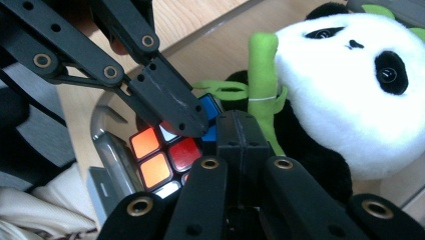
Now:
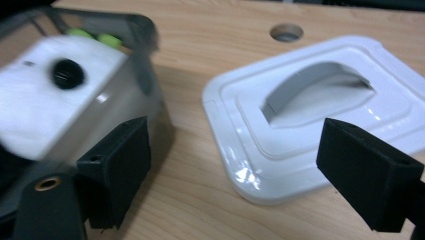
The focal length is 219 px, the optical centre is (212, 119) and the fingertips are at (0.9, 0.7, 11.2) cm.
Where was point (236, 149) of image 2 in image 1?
out of view
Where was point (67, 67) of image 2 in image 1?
[393, 63]
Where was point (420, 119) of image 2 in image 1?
out of view
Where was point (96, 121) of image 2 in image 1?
out of view
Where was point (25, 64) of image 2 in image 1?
[349, 43]
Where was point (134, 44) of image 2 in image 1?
out of view
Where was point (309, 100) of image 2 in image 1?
out of view
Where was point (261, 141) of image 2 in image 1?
out of view
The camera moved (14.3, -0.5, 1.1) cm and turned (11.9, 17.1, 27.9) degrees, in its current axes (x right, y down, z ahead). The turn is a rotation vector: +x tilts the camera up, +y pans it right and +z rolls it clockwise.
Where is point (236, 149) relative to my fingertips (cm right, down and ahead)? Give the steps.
Same point in image 1: out of view, so can't triangulate
Depth by eye ≈ 22.1 cm
Right of the camera = (x - centre x) × depth / focal length = (236 - 212) × 22.1 / 219 = 2.4 cm
Down from the camera = (y - centre y) × depth / focal length = (149 - 119) × 22.1 / 219 = 3.0 cm
From the fingertips = (right, down, depth) - fingertips = (2.4, 3.0, 22.1) - (0.9, 0.7, 11.2) = (1.5, 2.3, 10.9) cm
If I closed now, would that point be between the fingertips? no
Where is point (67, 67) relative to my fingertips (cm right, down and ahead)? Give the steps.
Same point in image 1: (393, 63)
Lens distortion: small
With the camera's turn undone = (393, 63) rotated by (-11.9, -17.1, -27.9) degrees = (272, 64)
Shift in x = 272 - 67 = 205 px
Pixels from centre = 272 - 212 = 60 px
Depth = (focal length × move right - pixels from centre × move ahead) / shift = (219 × 14.3 - 60 × 1.1) / 205 = (3131.7 - 66) / 205 = 3065.7 / 205 = 15.0 cm
Right of the camera = (x - centre x) × depth / focal length = (67 - 212) × 15.0 / 219 = -9.9 cm
Down from the camera = (y - centre y) × depth / focal length = (67 - 119) × 15.0 / 219 = -3.6 cm
From the fingertips = (right, down, depth) - fingertips = (-9.9, -3.6, 15.0) - (0.9, 0.7, 11.2) = (-10.8, -4.3, 3.8) cm
If I closed now, would that point be between the fingertips? no
